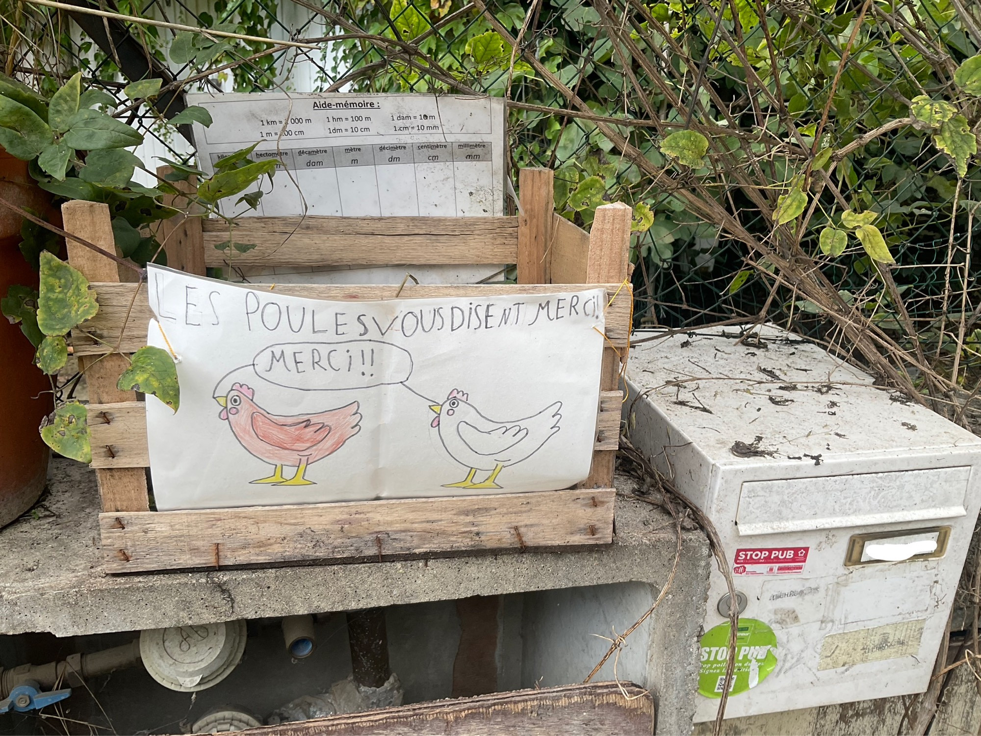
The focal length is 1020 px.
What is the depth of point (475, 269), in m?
1.276
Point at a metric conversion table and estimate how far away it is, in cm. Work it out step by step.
Pixel: (364, 151)
Edges: (196, 139), (502, 163)
Size in pixels = sqrt((502 - 196)**2 + (163 - 139)**2) = 307 px
True size ~ 36.9 cm
Distance from the camera = focal length * true size / size in pixels = 1020 * 36.9 / 307 = 122.6 cm
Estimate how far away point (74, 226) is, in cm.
84.7
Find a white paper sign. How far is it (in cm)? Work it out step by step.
Pixel: (370, 395)
Edges: (146, 399), (597, 391)
Size in pixels = sqrt((597 - 146)**2 + (399 - 391)**2) = 451 px
True size ~ 41.0 cm
Distance from the camera = focal length * true size / size in pixels = 1020 * 41.0 / 451 = 92.7 cm
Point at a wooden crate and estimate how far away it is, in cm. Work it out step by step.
Pixel: (375, 518)
Edges: (93, 432), (627, 333)
Size in pixels = sqrt((627 - 93)**2 + (432 - 333)**2) = 543 px
True size ~ 52.7 cm
Distance from the camera = focal length * true size / size in pixels = 1020 * 52.7 / 543 = 99.0 cm
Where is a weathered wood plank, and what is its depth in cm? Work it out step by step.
Pixel: (142, 313)
Edges: (71, 332), (629, 293)
Size in pixels = sqrt((629 - 71)**2 + (332 - 293)**2) = 559 px
True size ~ 48.2 cm
Distance from the camera = focal length * true size / size in pixels = 1020 * 48.2 / 559 = 87.9 cm
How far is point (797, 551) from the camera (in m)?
1.103
